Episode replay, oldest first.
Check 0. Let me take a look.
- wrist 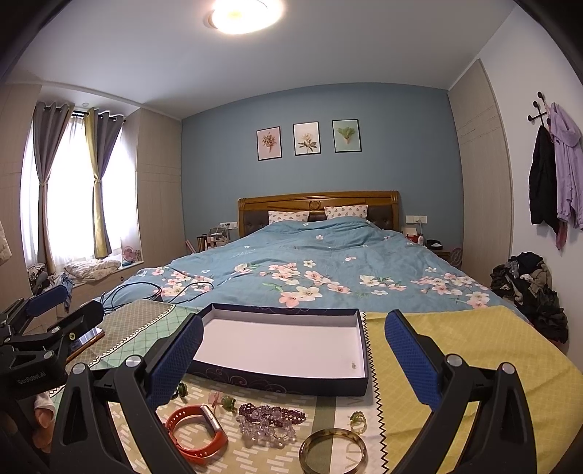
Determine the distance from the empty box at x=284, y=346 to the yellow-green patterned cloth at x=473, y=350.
0.314 meters.
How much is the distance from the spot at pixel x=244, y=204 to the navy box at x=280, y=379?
2.521 meters.
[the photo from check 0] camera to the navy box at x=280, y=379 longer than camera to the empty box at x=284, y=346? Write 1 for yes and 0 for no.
0
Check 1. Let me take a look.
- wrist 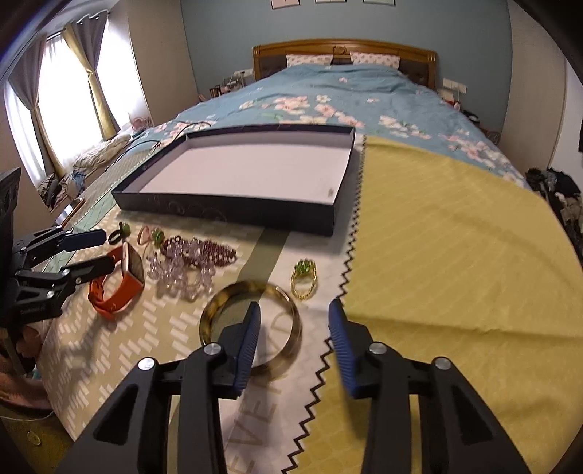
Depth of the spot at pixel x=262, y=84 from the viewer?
1.343 meters.
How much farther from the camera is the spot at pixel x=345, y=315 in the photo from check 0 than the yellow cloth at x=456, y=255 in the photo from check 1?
0.250 meters.
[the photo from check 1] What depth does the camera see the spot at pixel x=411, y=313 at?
0.123 meters.
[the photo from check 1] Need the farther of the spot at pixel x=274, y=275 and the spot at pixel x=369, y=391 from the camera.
The spot at pixel x=274, y=275.
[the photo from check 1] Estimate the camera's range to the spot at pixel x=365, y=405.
0.092 meters.
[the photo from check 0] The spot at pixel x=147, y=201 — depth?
2.219 meters.
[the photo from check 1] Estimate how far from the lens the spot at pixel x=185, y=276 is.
0.163 meters.
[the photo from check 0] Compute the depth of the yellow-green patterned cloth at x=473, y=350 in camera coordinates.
0.238 meters.
